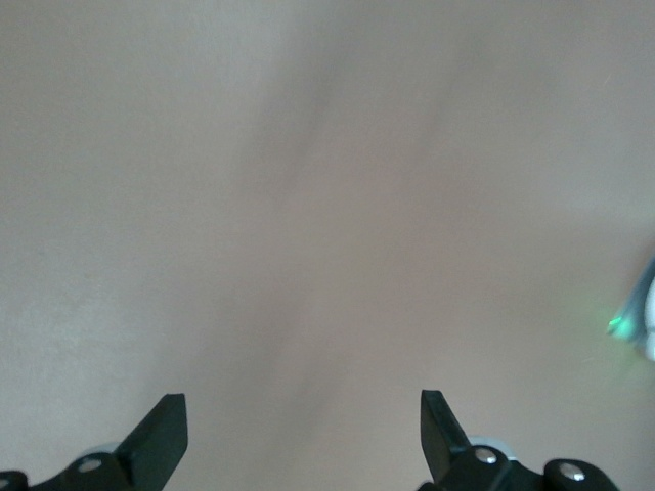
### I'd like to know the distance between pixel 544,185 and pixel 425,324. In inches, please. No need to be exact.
approximately 7 inches

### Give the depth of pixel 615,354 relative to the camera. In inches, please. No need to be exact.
approximately 18 inches

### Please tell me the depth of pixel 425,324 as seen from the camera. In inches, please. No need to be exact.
approximately 14 inches

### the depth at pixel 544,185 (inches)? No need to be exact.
approximately 14 inches

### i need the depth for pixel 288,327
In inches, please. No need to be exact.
approximately 13 inches

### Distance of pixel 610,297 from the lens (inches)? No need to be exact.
approximately 17 inches

